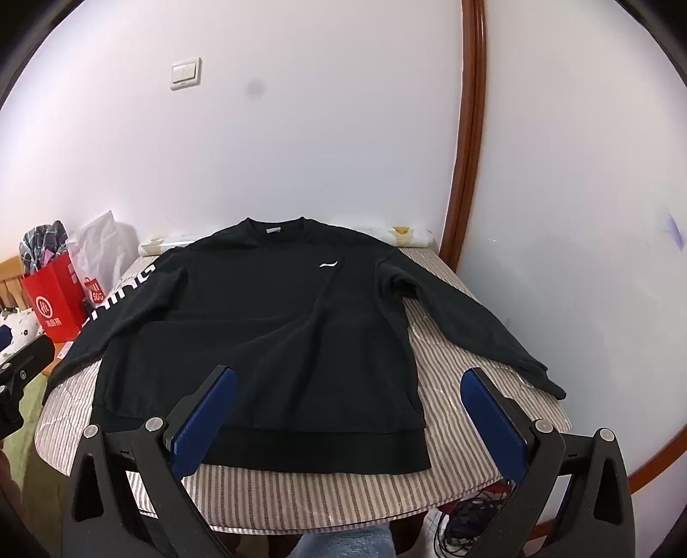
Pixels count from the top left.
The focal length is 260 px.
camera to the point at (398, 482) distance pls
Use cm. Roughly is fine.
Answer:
roughly 23 cm
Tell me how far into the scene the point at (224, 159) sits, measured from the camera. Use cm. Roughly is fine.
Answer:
roughly 61 cm
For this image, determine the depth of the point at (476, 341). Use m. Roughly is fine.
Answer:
roughly 0.43 m
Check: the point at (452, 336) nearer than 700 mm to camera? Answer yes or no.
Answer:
yes
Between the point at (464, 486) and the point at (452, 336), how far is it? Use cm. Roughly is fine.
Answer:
roughly 27 cm
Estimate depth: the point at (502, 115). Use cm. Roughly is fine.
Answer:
roughly 51 cm
